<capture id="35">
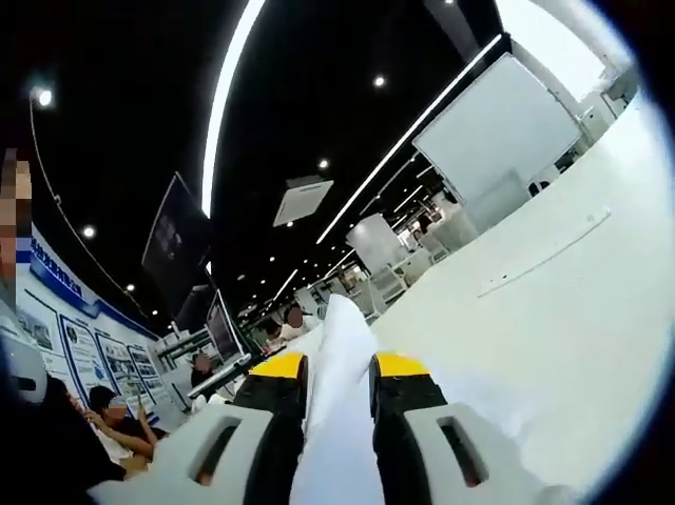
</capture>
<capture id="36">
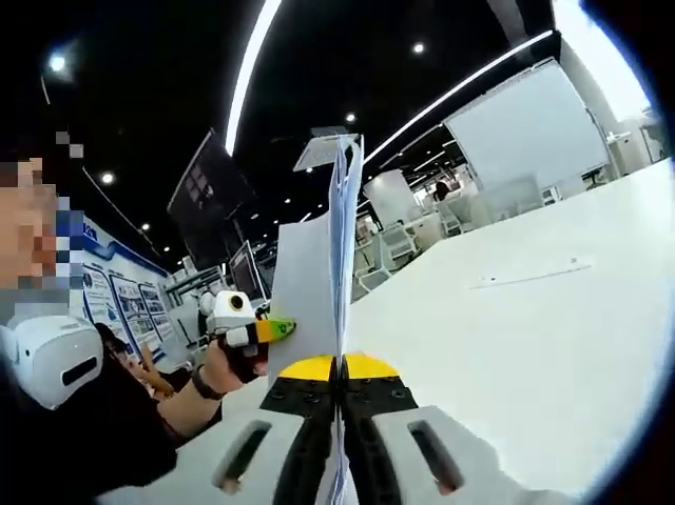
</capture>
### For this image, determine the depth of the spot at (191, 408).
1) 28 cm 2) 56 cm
1

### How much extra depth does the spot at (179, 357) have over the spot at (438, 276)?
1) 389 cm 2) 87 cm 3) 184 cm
3

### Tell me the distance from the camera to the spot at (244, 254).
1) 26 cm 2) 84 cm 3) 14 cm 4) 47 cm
2

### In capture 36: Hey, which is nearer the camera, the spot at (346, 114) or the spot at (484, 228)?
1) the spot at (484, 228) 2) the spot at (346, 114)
1

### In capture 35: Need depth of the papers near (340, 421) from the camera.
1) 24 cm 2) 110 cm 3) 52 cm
1

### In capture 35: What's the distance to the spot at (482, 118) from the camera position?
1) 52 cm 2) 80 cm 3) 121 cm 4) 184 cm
2

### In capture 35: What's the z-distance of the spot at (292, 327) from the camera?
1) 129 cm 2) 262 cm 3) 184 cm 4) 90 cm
2

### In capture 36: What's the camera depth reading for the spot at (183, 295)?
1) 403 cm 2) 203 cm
1

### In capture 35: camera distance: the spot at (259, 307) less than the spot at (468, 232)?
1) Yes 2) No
2

